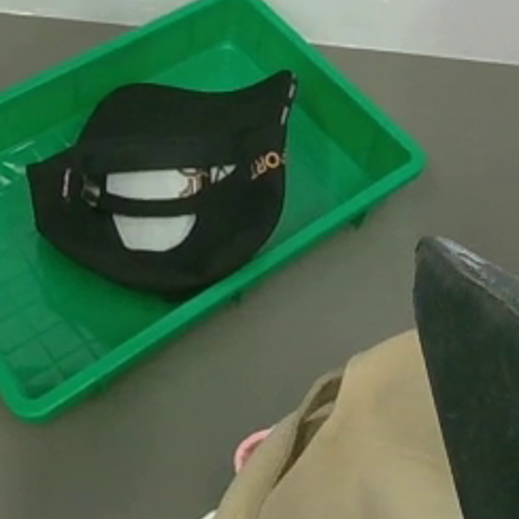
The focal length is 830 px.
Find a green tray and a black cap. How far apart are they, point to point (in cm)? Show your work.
Green tray: at (52, 330), depth: about 61.2 cm
Black cap: at (164, 194), depth: about 68.2 cm
Offset across the image: about 12.7 cm
Depth offset = 68.2 - 61.2 = 7.0 cm
Straight-line distance = sqrt(offset across the image^2 + depth offset^2) = sqrt(12.7^2 + 7.0^2) = 14.5 cm
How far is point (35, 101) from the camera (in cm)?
68.9
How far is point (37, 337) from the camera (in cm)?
60.9
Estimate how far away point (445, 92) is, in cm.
78.4
